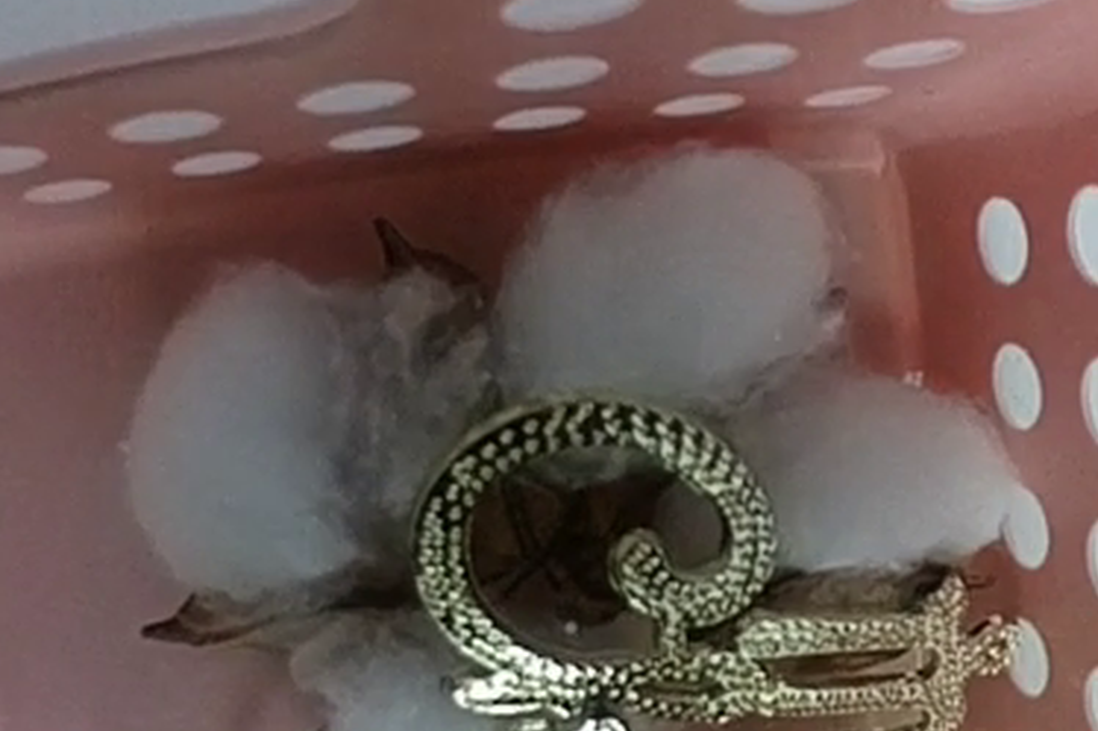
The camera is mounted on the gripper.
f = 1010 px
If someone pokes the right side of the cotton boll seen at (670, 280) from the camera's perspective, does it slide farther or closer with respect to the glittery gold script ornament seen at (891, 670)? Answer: farther
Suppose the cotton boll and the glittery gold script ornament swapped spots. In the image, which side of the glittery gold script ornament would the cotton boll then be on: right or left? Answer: right
